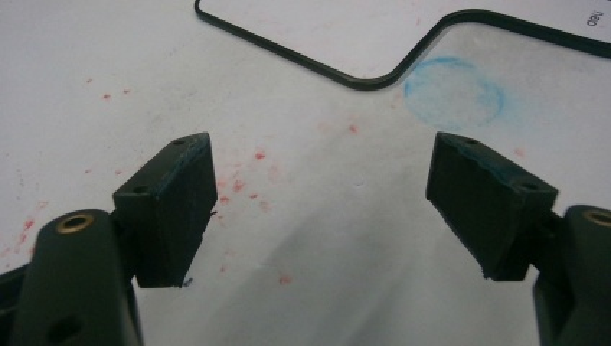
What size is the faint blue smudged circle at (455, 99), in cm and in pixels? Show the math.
Physical span ≈ 4.6 cm
Opposite edges: (416, 66), (485, 124)
Span in the image = sqrt((485 - 416)^2 + (124 - 66)^2) = 90 px
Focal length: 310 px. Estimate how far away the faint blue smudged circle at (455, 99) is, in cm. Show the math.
Depth = focal length * physical span / span in the image = 310 * 4.6 / 90 = 15.8 cm
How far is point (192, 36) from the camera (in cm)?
20.4
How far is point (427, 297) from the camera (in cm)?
10.6
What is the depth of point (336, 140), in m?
0.15
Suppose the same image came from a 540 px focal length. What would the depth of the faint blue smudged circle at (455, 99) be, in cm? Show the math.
Depth = focal length * physical span / span in the image = 540 * 4.6 / 90 = 27.6 cm
